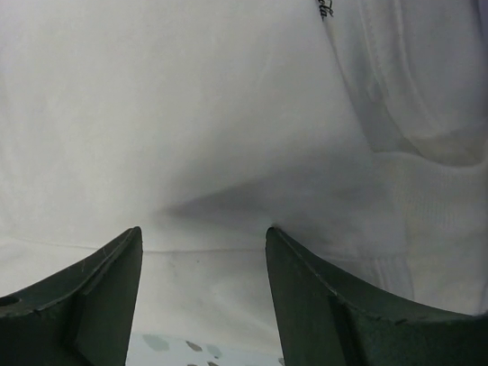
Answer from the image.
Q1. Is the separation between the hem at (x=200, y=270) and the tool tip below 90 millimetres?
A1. Yes

